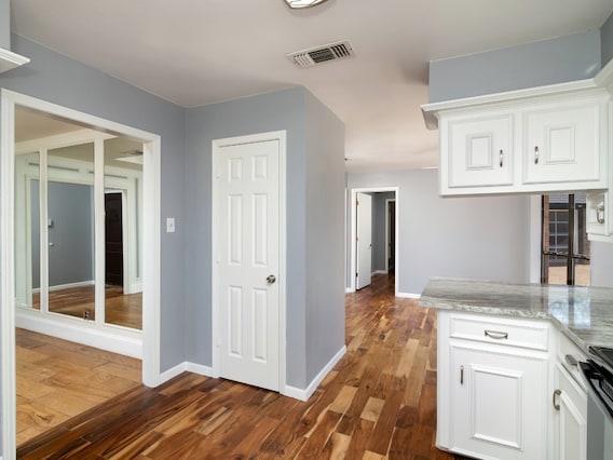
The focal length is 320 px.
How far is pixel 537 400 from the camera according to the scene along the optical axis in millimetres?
1579

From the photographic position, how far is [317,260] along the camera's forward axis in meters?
2.76

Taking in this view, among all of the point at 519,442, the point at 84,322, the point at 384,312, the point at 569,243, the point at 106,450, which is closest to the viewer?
the point at 519,442

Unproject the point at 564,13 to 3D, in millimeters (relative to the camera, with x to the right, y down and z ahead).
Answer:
(1335, -1117, 1614)

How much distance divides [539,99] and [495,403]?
172cm

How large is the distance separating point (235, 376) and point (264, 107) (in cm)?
233

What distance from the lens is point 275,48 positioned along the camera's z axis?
6.49ft

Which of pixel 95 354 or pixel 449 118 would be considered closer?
pixel 449 118

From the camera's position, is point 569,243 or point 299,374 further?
point 569,243

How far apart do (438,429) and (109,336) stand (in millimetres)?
3298

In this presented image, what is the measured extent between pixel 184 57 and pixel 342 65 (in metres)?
1.07

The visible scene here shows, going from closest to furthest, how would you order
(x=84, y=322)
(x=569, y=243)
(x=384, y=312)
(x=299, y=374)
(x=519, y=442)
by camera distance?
1. (x=519, y=442)
2. (x=299, y=374)
3. (x=569, y=243)
4. (x=84, y=322)
5. (x=384, y=312)

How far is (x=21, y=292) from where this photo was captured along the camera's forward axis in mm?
3949

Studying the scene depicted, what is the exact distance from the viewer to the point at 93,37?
1.89 metres

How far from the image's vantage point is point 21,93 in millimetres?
1839

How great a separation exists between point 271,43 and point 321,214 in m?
1.38

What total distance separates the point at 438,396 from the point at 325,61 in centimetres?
222

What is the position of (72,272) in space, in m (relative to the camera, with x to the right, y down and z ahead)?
(-2.77, 0.50, 3.77)

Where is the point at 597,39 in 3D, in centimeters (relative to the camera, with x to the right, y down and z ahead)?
(163, -106, 174)

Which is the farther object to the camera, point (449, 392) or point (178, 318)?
point (178, 318)

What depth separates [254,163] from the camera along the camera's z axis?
270 centimetres

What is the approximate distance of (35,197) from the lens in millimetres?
3922

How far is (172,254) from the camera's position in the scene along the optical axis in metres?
2.87
